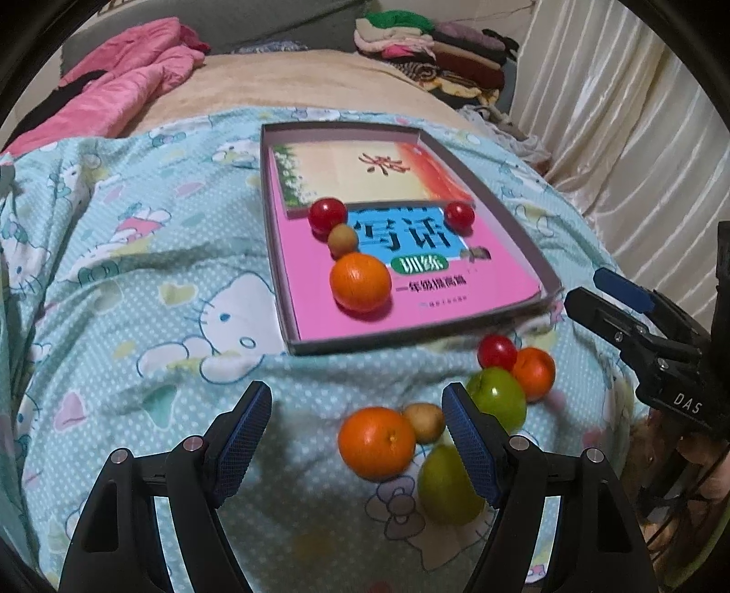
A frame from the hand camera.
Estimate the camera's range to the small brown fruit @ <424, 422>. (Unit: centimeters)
Its depth is about 14.8 cm.
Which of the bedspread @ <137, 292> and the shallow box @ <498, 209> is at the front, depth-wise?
The bedspread, I think.
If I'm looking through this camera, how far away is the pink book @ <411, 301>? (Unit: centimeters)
19.7 cm, roughly.
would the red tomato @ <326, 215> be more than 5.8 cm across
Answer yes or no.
No.
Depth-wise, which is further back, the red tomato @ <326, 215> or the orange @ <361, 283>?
The red tomato is farther.
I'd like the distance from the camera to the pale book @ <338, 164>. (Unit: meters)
About 0.272 m.
